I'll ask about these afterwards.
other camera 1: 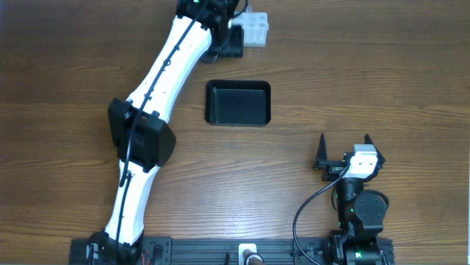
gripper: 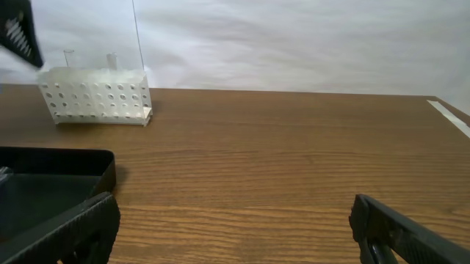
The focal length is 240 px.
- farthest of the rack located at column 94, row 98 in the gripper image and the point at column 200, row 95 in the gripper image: point at column 200, row 95 in the gripper image
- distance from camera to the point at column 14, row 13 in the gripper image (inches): 10.3
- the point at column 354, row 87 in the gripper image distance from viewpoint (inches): 24.6
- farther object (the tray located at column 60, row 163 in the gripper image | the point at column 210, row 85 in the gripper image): point at column 210, row 85 in the gripper image
